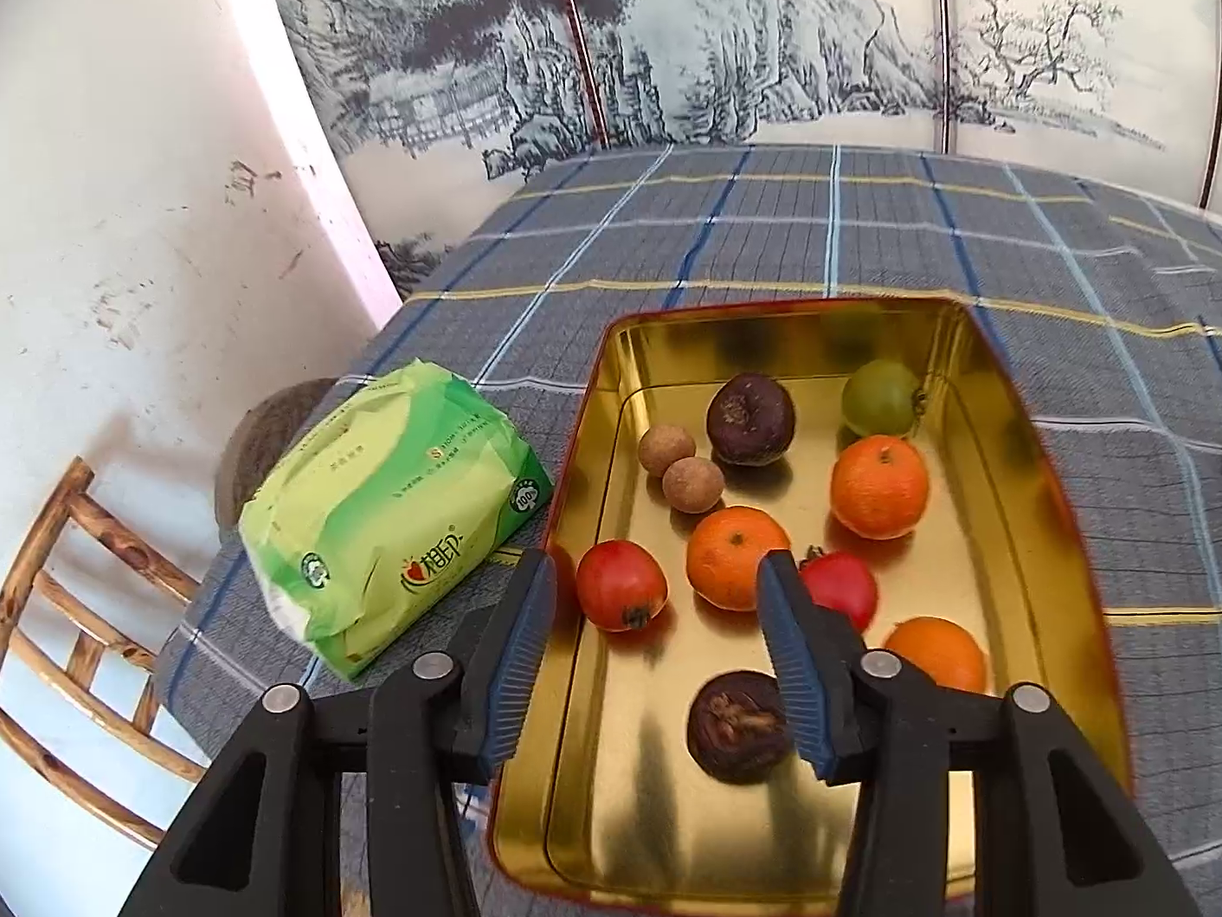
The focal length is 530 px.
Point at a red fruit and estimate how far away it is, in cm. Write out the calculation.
Location: (623, 586)
Edge pixels: (585, 553), (651, 619)
Apparent size = √((651 - 585)² + (619 - 553)²) = 93 px
Real size ≈ 3.3 cm
Distance = focal length × real size / apparent size = 530 × 3.3 / 93 = 18.8 cm
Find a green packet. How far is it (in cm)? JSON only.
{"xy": [416, 477], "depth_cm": 19.9}
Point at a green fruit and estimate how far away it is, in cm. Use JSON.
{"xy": [883, 398], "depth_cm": 21.4}
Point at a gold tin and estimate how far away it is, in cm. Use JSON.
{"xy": [604, 813], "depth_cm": 14.4}
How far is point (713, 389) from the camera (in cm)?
27.4
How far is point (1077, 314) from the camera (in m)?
0.274
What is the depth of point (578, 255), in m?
0.424
